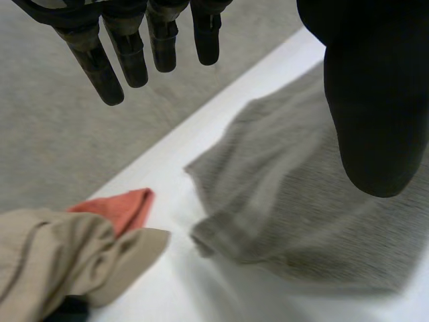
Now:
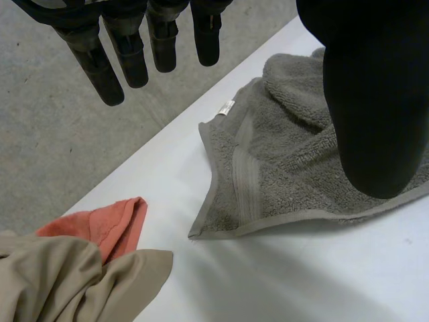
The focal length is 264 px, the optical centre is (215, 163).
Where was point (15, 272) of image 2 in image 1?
[54, 233]
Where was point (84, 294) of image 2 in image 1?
[100, 256]
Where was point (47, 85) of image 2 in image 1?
[76, 89]
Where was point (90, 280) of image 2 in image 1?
[105, 247]
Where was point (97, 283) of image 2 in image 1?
[110, 249]
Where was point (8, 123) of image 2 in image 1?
[43, 121]
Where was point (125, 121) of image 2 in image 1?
[141, 121]
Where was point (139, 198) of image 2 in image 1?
[148, 189]
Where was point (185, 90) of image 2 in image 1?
[196, 94]
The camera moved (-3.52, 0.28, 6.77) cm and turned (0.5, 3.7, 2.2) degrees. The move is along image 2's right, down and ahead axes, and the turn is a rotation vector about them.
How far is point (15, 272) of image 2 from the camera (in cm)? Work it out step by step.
Same point in image 1: (54, 233)
Lens distortion: small
Without the rotation = (54, 233) rotated by (-0.5, -3.7, -2.2) degrees = (32, 245)
Disparity in y = 245 - 272 = -27 px
Pixels from centre = 245 - 163 = 82 px
Depth = (focal length · move down - pixels from centre · move ahead) / disparity = (264 · 0.28 - 82 · 6.77) / (-27) = (73.92 - 555.14) / (-27) = -481.22 / (-27) = 17.8 cm
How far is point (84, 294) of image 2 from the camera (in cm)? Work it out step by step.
Same point in image 1: (100, 256)
Lens distortion: small
Without the rotation = (100, 256) rotated by (-0.5, -3.7, -2.2) degrees = (83, 266)
Disparity in y = 266 - 294 = -28 px
Pixels from centre = 266 - 163 = 103 px
Depth = (focal length · move down - pixels from centre · move ahead) / disparity = (264 · 0.28 - 103 · 6.77) / (-28) = (73.92 - 697.31) / (-28) = -623.39 / (-28) = 22.3 cm
